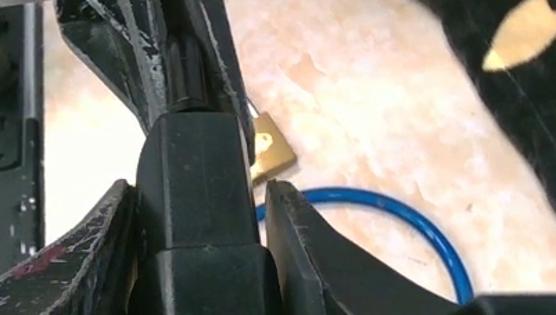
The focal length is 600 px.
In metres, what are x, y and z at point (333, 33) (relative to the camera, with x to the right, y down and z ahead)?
(0.050, -0.114, 0.552)

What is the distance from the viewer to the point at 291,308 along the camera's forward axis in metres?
0.110

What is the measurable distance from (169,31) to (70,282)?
0.077 m

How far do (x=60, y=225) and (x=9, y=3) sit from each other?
0.338 metres

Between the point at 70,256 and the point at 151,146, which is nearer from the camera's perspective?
the point at 70,256

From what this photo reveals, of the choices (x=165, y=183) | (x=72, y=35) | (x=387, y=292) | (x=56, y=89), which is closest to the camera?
(x=387, y=292)

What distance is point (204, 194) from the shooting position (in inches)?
4.35

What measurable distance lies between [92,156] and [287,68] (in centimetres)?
19.0

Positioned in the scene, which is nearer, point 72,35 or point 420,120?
point 72,35

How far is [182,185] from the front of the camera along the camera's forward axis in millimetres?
111

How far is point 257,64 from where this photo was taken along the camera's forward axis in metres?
0.545

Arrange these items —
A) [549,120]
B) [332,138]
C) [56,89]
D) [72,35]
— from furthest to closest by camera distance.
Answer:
[56,89] → [332,138] → [549,120] → [72,35]

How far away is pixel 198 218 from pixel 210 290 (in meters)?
0.013

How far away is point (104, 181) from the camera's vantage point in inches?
19.95

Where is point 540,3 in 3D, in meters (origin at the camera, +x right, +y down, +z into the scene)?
(0.182, -0.108, 0.426)

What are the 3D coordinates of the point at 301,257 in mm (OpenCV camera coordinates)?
(4, 16, 101)

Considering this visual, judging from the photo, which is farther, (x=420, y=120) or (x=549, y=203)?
(x=420, y=120)

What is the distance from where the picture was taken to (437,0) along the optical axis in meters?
0.525

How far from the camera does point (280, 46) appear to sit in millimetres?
550

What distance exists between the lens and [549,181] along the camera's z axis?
460 mm

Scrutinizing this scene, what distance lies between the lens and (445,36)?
533mm

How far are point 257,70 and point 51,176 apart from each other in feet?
0.671
